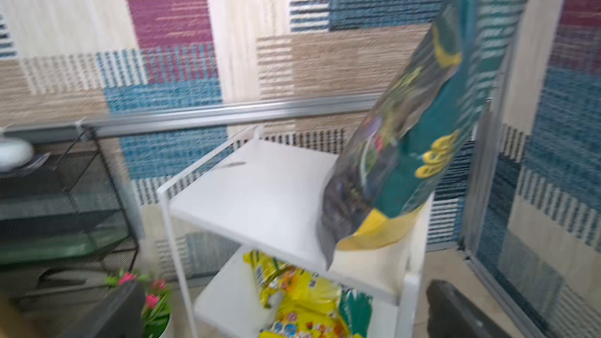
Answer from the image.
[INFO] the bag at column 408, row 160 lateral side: Right.
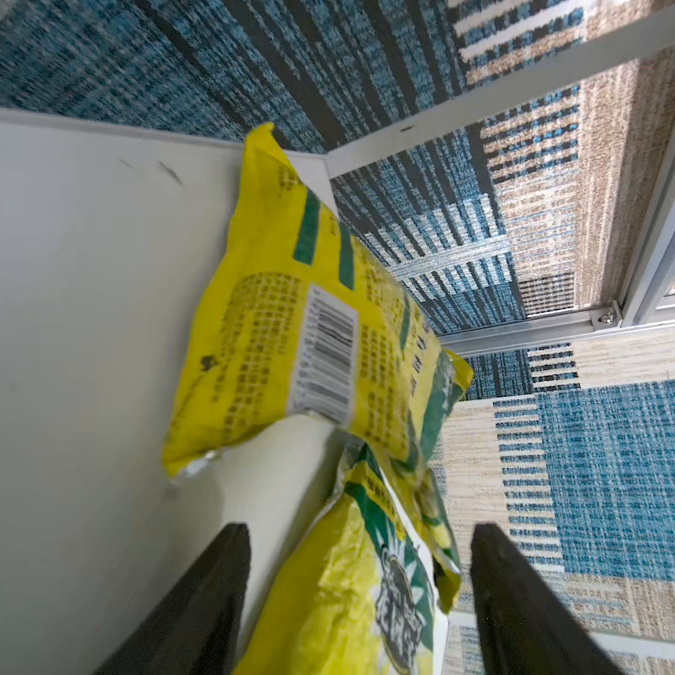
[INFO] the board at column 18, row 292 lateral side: Left.
